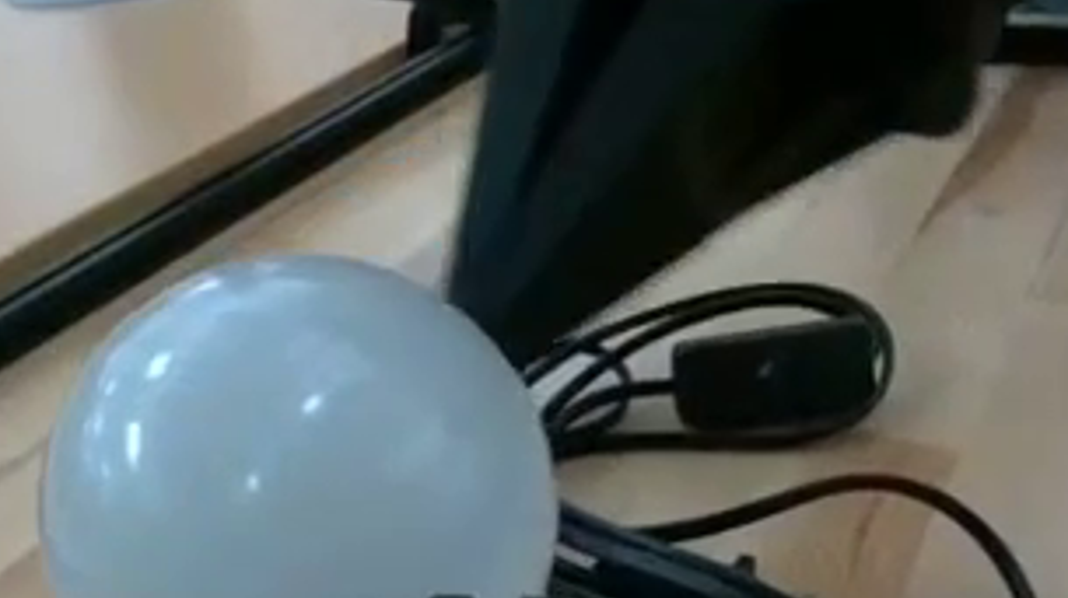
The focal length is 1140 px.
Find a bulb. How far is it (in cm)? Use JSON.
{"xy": [295, 477], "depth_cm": 11.5}
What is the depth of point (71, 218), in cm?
55.9
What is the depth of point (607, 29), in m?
0.15
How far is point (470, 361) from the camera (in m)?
0.13
